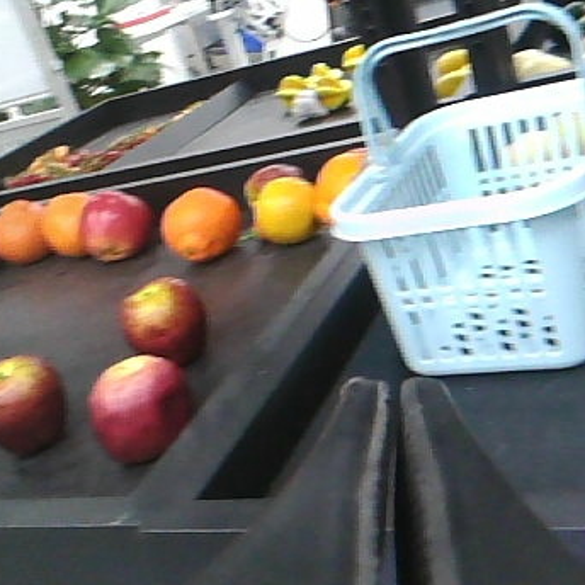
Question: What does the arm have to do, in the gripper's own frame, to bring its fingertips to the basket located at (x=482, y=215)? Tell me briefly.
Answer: It's 0.063 metres right, 0.111 metres down and 0.408 metres forward.

